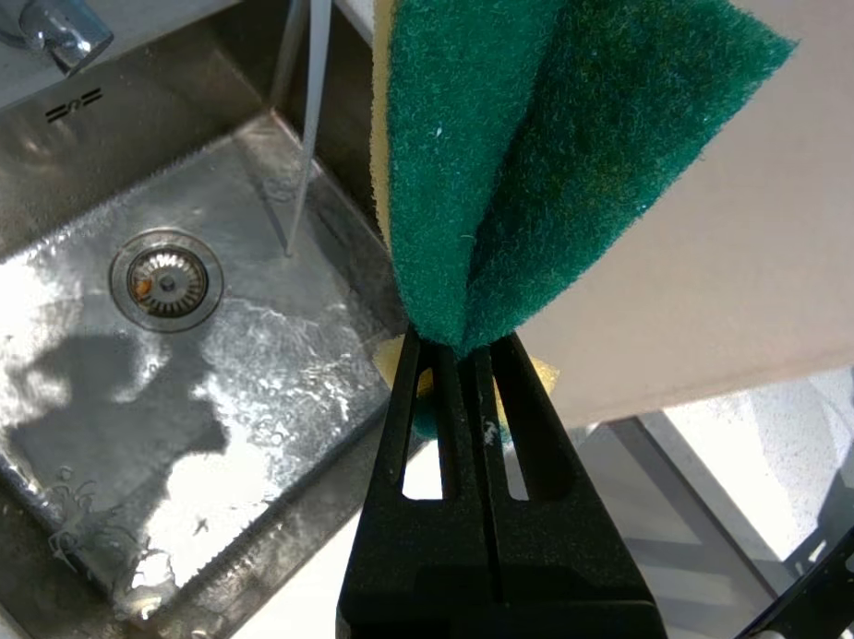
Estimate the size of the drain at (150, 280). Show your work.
Real span ≈ 11.4 cm
Opposite edges: (110, 280), (222, 280)
Span in the image = 222 - 110 = 112 px
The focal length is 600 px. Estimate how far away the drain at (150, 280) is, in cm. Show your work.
Depth = focal length * real span / span in the image = 600 * 11.4 / 112 = 61.1 cm
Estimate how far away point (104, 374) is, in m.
0.603
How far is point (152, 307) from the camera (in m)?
0.634
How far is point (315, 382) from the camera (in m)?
0.671
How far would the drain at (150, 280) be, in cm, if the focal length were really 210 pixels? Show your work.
Depth = focal length * real span / span in the image = 210 * 11.4 / 112 = 21.4 cm
